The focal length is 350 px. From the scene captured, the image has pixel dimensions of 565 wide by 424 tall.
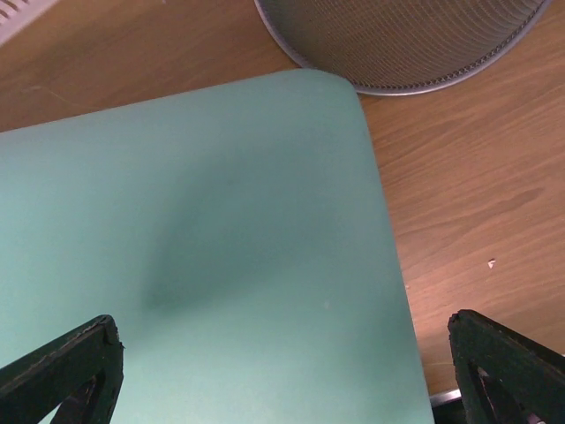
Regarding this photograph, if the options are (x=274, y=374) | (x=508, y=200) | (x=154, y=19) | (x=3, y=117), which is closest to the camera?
(x=274, y=374)

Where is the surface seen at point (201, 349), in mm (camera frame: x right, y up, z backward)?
(-29, -48, -121)

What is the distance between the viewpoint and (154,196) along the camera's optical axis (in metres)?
0.12

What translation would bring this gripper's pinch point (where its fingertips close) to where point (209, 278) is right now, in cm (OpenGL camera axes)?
(-2.6, 1.0, -2.5)

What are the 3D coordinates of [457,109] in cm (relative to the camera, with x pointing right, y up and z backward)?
(13.3, 8.0, -26.2)

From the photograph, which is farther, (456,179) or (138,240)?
(456,179)

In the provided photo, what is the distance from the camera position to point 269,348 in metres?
0.12

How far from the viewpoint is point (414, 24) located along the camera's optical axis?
258 millimetres

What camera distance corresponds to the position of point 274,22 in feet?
0.90

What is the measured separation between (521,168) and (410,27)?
0.444ft

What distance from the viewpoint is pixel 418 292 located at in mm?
281

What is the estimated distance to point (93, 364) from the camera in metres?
0.08

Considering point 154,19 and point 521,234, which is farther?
point 154,19

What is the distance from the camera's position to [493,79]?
0.26m

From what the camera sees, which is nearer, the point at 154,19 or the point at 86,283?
the point at 86,283

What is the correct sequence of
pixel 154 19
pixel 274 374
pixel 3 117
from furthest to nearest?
pixel 3 117 > pixel 154 19 > pixel 274 374

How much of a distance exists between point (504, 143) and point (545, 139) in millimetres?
28

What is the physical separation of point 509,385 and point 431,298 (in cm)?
22.3

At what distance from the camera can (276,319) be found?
4.65 inches

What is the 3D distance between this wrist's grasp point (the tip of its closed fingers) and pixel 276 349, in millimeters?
26

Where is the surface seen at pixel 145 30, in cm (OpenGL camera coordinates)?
(-11.9, 15.7, -29.4)

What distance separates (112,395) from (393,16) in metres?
0.29

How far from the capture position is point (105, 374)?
0.09 m

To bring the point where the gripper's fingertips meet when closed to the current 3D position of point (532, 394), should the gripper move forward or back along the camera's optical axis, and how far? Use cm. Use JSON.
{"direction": "back", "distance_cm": 3.1}

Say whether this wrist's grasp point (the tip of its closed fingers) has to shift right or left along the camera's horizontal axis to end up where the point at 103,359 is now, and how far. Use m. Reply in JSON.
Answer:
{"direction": "left", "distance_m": 0.046}

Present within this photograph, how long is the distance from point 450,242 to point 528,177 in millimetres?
74

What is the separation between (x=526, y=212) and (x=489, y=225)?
28mm
